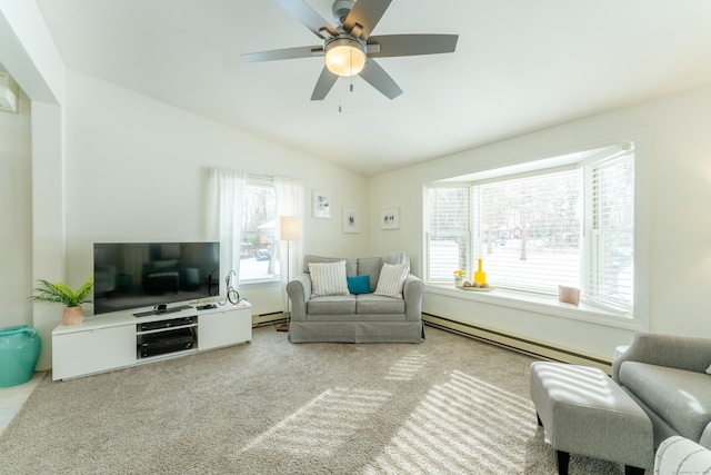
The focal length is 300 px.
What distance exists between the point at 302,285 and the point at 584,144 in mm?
3094

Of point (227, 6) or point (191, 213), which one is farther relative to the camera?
point (191, 213)

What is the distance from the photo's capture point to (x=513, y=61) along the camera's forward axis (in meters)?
2.11

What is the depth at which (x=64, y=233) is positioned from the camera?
2.93m

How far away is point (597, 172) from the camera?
2.90m

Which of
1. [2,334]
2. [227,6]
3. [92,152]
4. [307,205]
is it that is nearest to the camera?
[227,6]

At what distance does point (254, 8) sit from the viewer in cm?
196

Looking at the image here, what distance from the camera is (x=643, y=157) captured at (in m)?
2.30

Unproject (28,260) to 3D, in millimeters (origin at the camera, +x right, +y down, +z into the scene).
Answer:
(-3064, 219, 2785)

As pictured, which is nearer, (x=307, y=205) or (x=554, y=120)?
(x=554, y=120)

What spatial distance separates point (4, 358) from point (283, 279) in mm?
2548

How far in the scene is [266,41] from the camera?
2.26 meters

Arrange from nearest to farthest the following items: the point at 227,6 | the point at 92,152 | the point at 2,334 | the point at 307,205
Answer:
the point at 227,6 < the point at 2,334 < the point at 92,152 < the point at 307,205

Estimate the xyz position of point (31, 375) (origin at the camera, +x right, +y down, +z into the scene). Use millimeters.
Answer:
(-2820, 1200, 2590)

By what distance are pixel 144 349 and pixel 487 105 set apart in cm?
392

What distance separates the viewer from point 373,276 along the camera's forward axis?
13.6 feet

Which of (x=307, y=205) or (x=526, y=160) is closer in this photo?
(x=526, y=160)

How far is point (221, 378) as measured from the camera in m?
2.58

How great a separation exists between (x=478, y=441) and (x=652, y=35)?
103 inches

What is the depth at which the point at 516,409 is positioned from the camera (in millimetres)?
2096

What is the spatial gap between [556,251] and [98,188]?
494 cm

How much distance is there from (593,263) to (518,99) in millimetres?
1761

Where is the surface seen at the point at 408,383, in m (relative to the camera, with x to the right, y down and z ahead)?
(0.44, 1.22, 2.49)
